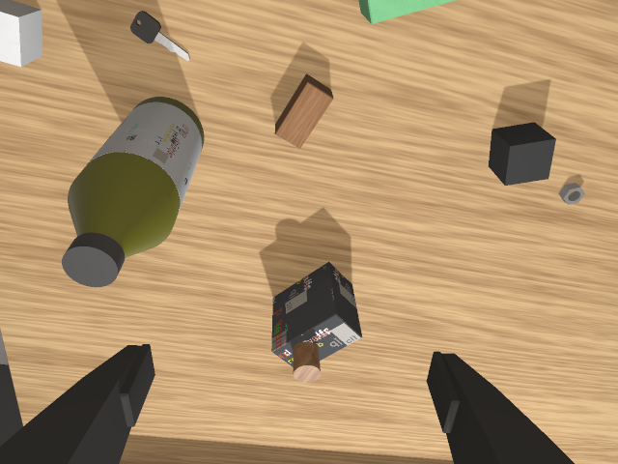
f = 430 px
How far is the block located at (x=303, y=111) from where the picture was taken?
around 0.369 metres
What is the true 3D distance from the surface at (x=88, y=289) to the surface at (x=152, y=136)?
around 0.276 metres
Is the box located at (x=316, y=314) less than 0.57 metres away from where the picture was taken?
yes
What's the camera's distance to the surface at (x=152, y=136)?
around 0.315 metres
